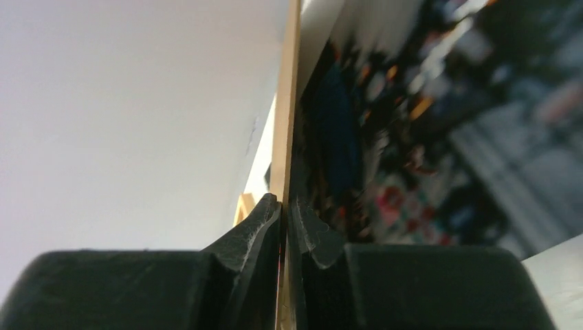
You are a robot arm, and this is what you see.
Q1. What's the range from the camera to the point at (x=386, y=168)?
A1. It's roughly 24 cm from the lens.

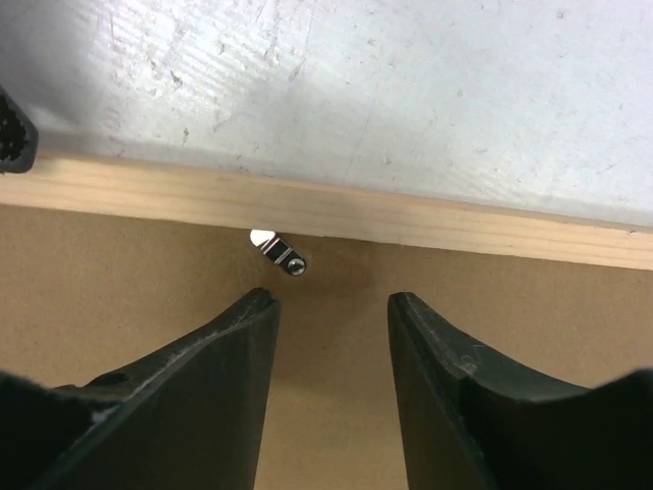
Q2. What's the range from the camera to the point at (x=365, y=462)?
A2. It's roughly 18 cm from the lens.

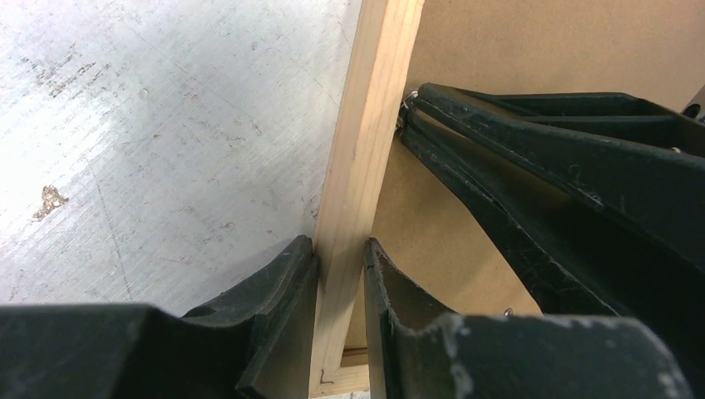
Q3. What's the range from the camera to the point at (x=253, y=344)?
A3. It's roughly 6 cm from the lens.

